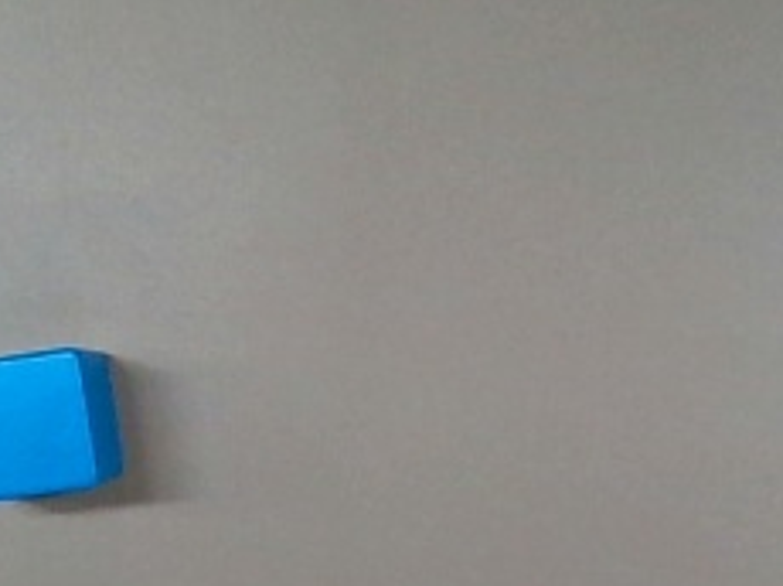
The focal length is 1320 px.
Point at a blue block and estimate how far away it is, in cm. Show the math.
Location: (25, 420)
Endpoints: (24, 356), (44, 497)
Apparent span = √((44 − 24)² + (497 − 356)²) = 142 px
Real span ≈ 4.9 cm
Distance from the camera = focal length × real span / apparent span = 1320 × 4.9 / 142 = 45.5 cm
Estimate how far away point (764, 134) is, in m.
0.489
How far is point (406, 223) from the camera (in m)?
0.493
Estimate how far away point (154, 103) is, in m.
0.490
